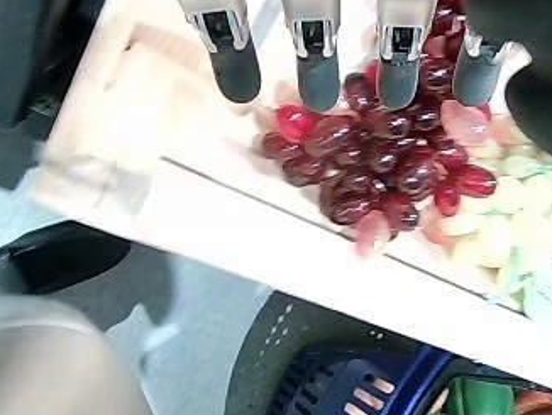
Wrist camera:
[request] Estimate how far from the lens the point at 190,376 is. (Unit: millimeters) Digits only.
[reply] 699
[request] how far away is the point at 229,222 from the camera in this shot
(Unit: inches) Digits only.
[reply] 10.4
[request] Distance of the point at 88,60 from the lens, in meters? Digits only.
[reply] 0.201
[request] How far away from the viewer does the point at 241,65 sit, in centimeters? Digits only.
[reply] 16.1
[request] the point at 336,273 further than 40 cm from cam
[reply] Nope.
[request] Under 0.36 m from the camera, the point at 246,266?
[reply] Yep.
